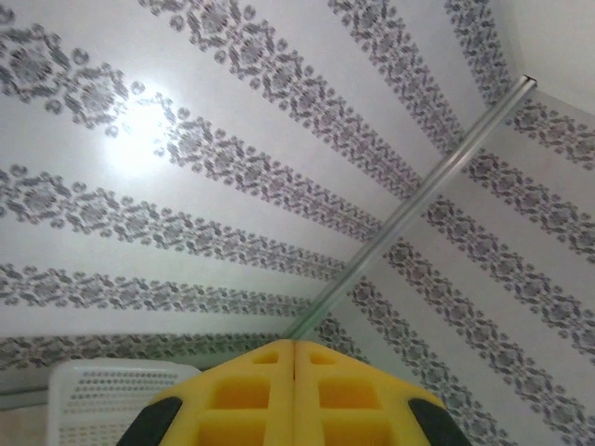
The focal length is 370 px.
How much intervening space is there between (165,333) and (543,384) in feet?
2.341

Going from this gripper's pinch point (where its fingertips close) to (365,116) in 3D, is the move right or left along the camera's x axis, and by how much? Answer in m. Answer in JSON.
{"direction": "right", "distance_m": 0.124}

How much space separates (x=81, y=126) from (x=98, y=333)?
366 mm

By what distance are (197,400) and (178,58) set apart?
1.308ft

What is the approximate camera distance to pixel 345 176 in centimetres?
68.6

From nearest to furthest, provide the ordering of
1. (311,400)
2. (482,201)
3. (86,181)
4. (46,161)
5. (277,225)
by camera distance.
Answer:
(311,400), (46,161), (86,181), (277,225), (482,201)

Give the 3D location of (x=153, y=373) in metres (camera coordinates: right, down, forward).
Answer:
(-0.237, 0.255, 0.625)

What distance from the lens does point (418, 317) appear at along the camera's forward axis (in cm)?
82.5

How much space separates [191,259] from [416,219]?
54.1 centimetres

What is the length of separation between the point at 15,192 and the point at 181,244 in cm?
23.2

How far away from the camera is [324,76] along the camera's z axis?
511 millimetres

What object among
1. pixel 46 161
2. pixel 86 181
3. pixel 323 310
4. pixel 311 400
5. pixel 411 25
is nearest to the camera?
pixel 311 400

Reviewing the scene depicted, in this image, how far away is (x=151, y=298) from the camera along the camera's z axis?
0.612 meters

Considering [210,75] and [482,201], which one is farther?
[482,201]

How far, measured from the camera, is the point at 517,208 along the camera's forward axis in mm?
749

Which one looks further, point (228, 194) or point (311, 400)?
point (228, 194)

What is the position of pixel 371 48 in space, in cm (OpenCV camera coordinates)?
(11.5, -25.6, 52.4)

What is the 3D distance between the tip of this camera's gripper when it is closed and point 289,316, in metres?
0.876

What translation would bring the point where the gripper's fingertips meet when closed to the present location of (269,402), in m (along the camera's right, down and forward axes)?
(-0.005, -0.003, -0.029)

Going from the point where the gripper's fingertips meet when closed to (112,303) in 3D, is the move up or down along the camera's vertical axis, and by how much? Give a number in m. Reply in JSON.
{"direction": "down", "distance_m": 0.087}

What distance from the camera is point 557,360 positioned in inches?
26.13

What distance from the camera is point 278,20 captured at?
16.59 inches

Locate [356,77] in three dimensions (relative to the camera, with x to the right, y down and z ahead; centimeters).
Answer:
(9.7, -22.1, 54.2)

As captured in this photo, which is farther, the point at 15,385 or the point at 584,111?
the point at 584,111

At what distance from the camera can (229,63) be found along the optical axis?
42.1cm

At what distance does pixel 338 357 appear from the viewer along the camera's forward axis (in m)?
0.081

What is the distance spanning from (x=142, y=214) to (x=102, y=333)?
0.812 ft
